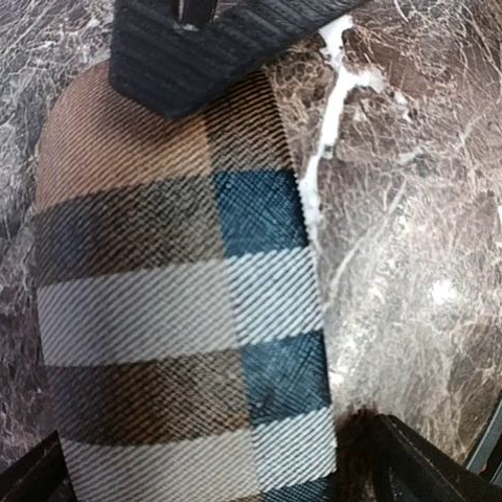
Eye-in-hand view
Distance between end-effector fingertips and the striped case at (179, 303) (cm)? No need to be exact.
Around 5 cm, I'd say.
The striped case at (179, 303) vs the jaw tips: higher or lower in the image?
The striped case at (179, 303) is higher in the image.
